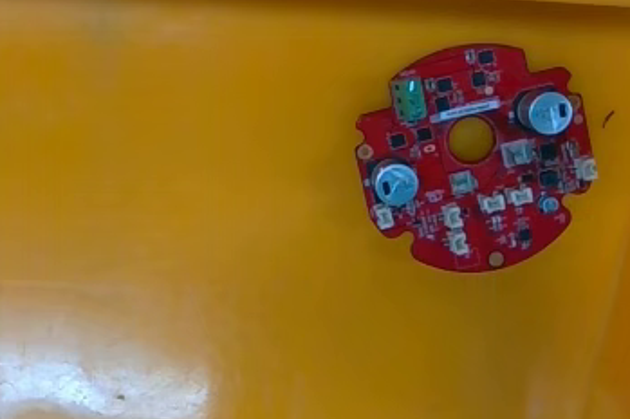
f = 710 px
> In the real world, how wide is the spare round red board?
9.1cm
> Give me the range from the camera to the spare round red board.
28.4cm
